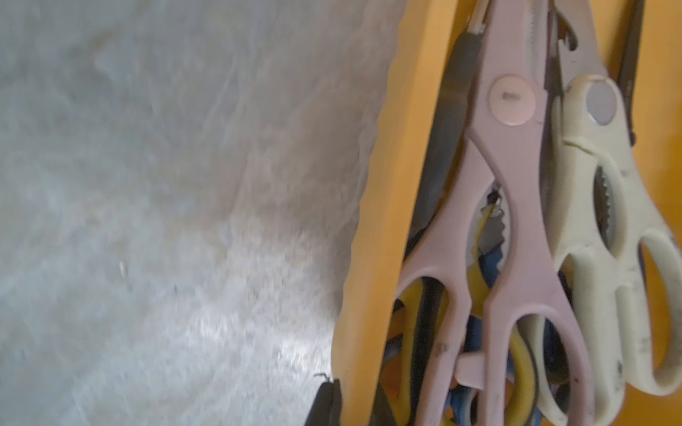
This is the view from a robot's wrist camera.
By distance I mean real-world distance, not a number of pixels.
### So how far is the spot at pixel 253,310 from the spot at pixel 2,197? Round it.
10 centimeters

### So how far is the spot at pixel 547,183 from the spot at pixel 51,416? Round it.
23 centimeters

### So how far is the spot at pixel 38,330 from the spot at pixel 93,69? Round it.
10 centimeters

### Find the depth of the spot at pixel 253,310. Round it.
15 centimeters

### Relative to the spot at pixel 93,69, how far back does the spot at pixel 51,416 sit? Round it.
2 centimeters

### What's the camera depth reading for the spot at pixel 547,183? Round it.
12 centimeters

### quick q: the spot at pixel 567,162 under 20 centimeters from the cam?
Yes

### How much distance separates the camera from the spot at pixel 2,197? Round it.
13 centimeters

